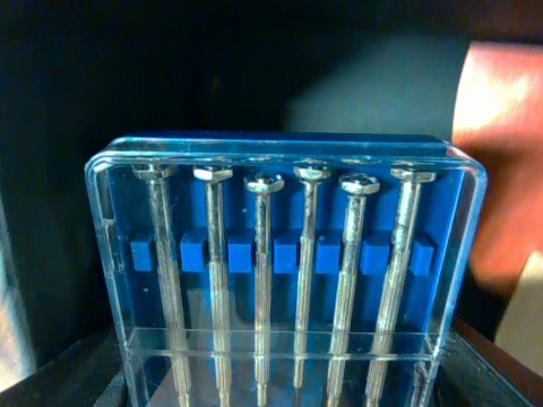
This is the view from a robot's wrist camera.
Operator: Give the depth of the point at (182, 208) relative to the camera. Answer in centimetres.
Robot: 6.4 centimetres
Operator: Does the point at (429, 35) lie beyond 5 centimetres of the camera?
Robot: yes
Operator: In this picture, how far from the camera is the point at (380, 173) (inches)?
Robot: 2.4 inches
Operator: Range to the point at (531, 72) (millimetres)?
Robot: 99 millimetres
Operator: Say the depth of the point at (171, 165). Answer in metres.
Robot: 0.061 metres
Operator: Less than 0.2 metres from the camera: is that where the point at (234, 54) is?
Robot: yes
